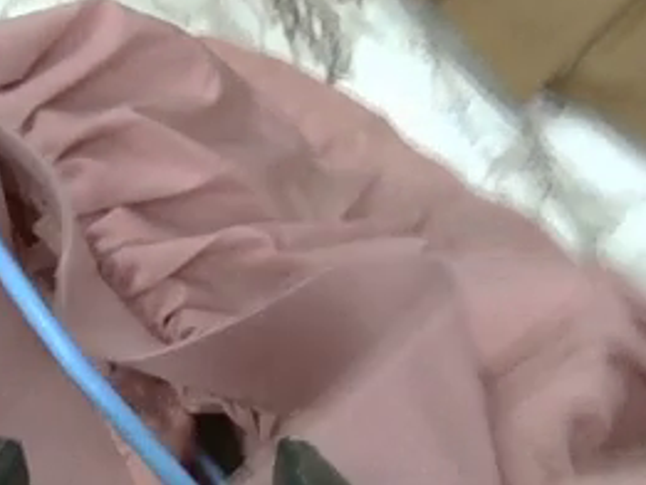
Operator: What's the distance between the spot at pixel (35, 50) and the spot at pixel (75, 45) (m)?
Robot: approx. 0.011 metres
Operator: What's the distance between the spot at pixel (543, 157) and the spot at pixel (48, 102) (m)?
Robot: approx. 0.226 metres
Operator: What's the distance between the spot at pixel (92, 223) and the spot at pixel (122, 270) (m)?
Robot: approx. 0.014 metres
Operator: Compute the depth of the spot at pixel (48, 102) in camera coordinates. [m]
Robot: approx. 0.261 metres
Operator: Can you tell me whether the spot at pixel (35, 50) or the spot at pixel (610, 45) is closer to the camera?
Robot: the spot at pixel (35, 50)
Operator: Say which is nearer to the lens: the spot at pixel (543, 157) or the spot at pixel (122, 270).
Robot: the spot at pixel (122, 270)
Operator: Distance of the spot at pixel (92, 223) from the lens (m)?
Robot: approx. 0.254 metres
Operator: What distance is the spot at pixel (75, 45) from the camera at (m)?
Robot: approx. 0.270 metres
